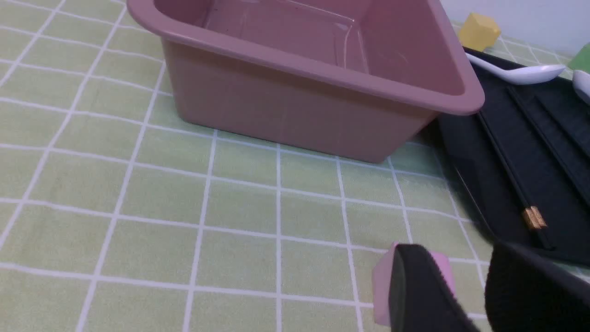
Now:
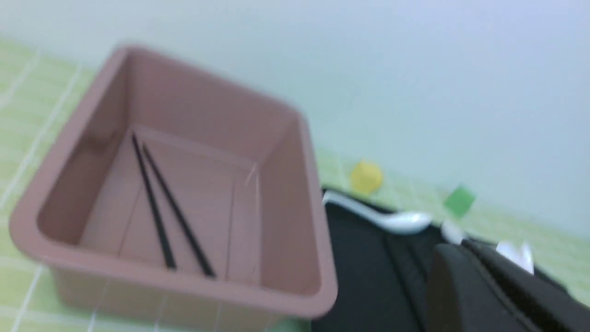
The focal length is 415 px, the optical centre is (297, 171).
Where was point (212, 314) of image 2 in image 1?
[339, 126]
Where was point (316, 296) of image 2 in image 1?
[463, 95]
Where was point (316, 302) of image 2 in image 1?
[464, 101]
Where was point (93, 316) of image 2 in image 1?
[215, 133]
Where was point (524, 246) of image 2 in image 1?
out of view
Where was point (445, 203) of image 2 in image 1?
[569, 66]
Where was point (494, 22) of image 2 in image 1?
out of view
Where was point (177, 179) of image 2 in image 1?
[275, 24]
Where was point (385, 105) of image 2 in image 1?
out of view
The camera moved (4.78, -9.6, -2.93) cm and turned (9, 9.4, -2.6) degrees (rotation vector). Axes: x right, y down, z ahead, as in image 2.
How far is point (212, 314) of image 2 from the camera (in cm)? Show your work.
Match in image 1: (339, 126)
Lens distortion: small
With the camera's turn undone = (339, 126) rotated by (-9, -9.4, 2.6) degrees = (271, 192)
Disparity in y = 192 - 314 = -122 px
Pixels from centre = 192 - 171 = 21 px
Depth = (focal length × move down - pixels from centre × move ahead) / disparity = (415 × (-9.6) - 21 × (-2.93)) / (-122) = (-3984 - (-61.53)) / (-122) = -3922.47 / (-122) = 32.2 cm
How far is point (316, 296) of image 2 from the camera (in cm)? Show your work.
Match in image 1: (463, 95)
Lens distortion: small
With the camera's turn undone = (463, 95) rotated by (-9, -9.4, 2.6) degrees = (388, 169)
Disparity in y = 169 - 296 = -127 px
Pixels from centre = 169 - 171 = -2 px
Depth = (focal length × move down - pixels from centre × move ahead) / disparity = (415 × (-9.6) - (-2) × (-2.93)) / (-127) = (-3984 - 5.86) / (-127) = -3989.86 / (-127) = 31.4 cm
